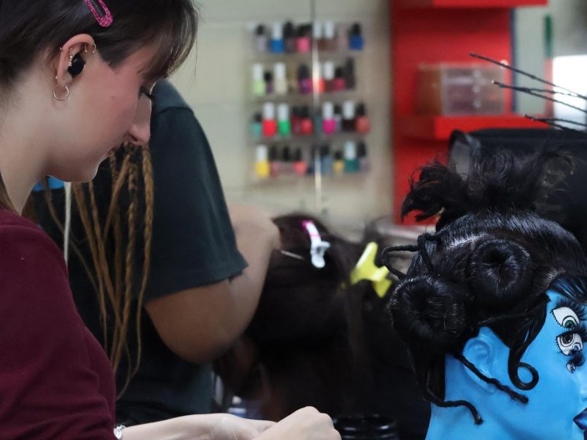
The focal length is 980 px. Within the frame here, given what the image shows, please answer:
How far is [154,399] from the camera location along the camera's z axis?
1.42 m

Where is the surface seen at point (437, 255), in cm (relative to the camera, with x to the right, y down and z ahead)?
(16, 4, 110)

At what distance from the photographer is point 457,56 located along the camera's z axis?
3943 mm

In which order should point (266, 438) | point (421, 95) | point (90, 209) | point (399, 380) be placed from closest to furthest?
point (266, 438) < point (90, 209) < point (399, 380) < point (421, 95)

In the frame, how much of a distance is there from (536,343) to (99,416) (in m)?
0.48

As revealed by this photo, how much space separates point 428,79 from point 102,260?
2.60 metres

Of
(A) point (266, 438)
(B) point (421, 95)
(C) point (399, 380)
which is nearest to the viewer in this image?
(A) point (266, 438)

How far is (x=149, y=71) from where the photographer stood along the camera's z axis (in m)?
0.96

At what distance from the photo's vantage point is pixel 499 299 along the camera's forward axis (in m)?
1.04

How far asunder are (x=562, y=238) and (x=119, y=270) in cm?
60

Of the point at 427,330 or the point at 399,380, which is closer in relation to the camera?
the point at 427,330

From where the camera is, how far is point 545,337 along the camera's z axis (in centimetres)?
104

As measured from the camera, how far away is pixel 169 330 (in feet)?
4.46

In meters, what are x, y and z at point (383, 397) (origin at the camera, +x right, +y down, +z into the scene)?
(0.15, 0.30, 1.66)

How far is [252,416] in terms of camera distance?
5.75 ft

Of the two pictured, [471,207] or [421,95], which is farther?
[421,95]

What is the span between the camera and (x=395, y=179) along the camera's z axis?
13.1ft

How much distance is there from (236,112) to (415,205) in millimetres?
2685

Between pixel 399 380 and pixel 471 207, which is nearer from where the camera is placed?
pixel 471 207

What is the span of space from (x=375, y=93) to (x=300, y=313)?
2456mm

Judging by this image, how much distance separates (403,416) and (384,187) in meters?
2.41

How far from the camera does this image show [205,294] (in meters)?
1.35

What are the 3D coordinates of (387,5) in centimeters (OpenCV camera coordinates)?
(38, -87, 399)
